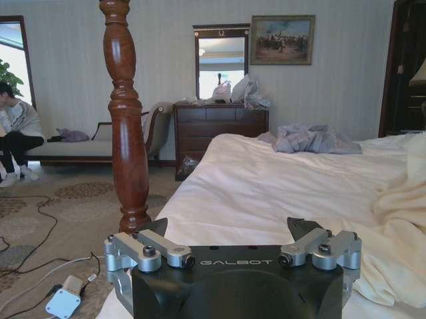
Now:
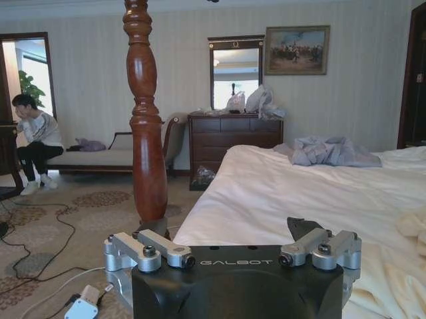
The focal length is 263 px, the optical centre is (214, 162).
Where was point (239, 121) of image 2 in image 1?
[225, 111]
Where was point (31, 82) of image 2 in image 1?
[8, 70]
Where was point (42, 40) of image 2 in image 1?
[18, 25]
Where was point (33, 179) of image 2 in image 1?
[12, 171]
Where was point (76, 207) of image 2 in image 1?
[59, 199]
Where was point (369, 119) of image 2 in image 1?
[352, 109]
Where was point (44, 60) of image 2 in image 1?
[21, 47]
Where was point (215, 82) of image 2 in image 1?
[201, 71]
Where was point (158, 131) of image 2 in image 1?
[138, 116]
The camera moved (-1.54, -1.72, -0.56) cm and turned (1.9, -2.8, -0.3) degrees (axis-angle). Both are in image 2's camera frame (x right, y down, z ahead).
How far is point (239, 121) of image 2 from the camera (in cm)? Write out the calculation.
In image 1: (225, 111)
Lens distortion: small
Corrected for the turn = (225, 111) rotated by (-1.9, 2.8, 0.3) degrees = (238, 120)
Shift in x = 238 − 239 = -1 px, too small to triangulate
Depth ≈ 321.4 cm
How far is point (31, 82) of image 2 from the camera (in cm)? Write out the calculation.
In image 1: (8, 70)
Lens distortion: small
Corrected for the turn = (8, 70) rotated by (-1.9, 2.8, 0.3) degrees = (30, 82)
Shift in x = 30 − 31 = -1 px, too small to triangulate
Depth ≈ 428.3 cm
